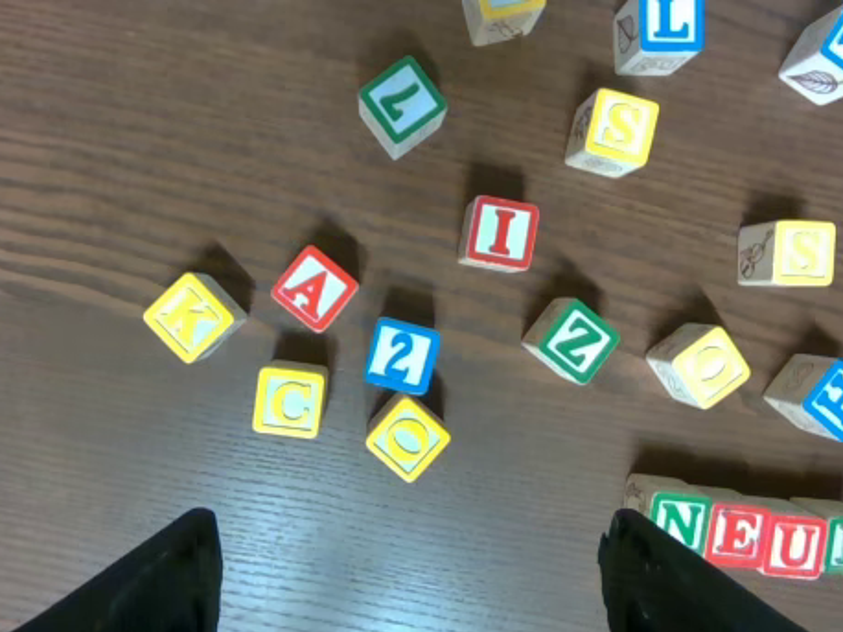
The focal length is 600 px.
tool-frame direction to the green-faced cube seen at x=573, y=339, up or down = down
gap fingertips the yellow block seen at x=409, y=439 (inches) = 7.1
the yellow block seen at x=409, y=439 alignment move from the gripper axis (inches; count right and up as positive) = [0.1, -3.7]
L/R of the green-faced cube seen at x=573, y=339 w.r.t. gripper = right
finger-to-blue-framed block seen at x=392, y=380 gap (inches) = 7.0
